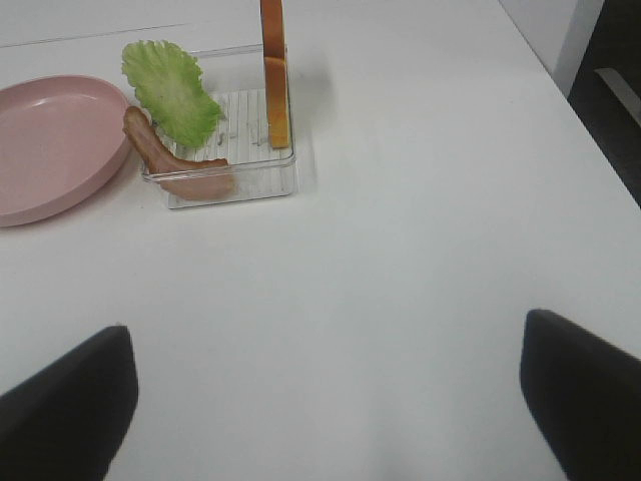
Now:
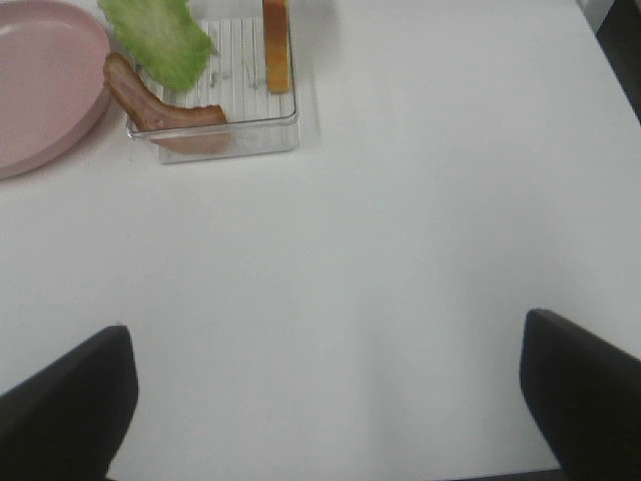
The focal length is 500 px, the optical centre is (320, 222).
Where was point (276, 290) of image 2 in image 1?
[274, 316]
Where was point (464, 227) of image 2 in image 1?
[454, 257]
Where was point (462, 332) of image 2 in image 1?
[457, 352]
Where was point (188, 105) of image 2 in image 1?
[198, 160]
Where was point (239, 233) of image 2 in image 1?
[240, 267]
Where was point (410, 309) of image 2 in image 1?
[404, 331]
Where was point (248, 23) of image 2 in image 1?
[254, 95]
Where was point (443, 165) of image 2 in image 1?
[431, 204]
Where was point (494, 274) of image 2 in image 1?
[485, 297]
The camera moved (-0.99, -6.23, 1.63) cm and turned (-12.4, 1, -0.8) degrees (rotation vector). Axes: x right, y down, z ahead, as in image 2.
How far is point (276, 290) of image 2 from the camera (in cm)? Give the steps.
In image 1: (274, 316)
Lens distortion: small
Without the rotation = (274, 316) rotated by (12.4, -1, 0.8) degrees = (265, 206)
Shift in y = 206 - 290 = -84 px
Pixels from centre = 206 - 222 = -16 px
Depth = (focal length · move down - pixels from centre · move ahead) / shift = (500 · (-6.23) - (-16) · 1.63) / (-84) = (-3115 - (-26.08)) / (-84) = -3088.92 / (-84) = 36.8 cm
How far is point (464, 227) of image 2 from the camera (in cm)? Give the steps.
In image 1: (454, 257)
Lens distortion: small
Without the rotation = (454, 257) rotated by (12.4, -1, 0.8) degrees = (446, 150)
Shift in y = 150 - 227 = -77 px
Pixels from centre = 150 - 222 = -72 px
Depth = (focal length · move down - pixels from centre · move ahead) / shift = (500 · (-6.23) - (-72) · 1.63) / (-77) = (-3115 - (-117.36)) / (-77) = -2997.64 / (-77) = 38.9 cm
